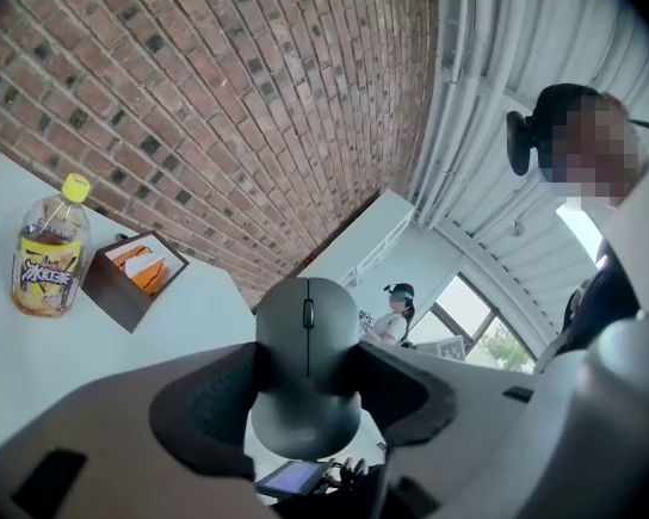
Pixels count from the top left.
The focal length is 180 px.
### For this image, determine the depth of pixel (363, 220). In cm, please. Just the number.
130.8

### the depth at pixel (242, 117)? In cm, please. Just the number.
40.5

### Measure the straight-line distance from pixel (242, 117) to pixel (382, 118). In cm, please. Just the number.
77.1

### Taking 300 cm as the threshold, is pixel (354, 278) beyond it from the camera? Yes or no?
no

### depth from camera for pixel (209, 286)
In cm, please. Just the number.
54.4

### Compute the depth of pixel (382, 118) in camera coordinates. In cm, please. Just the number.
81.0

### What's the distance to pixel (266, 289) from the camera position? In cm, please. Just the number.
123.9

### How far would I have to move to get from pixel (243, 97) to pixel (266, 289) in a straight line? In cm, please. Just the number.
112.3

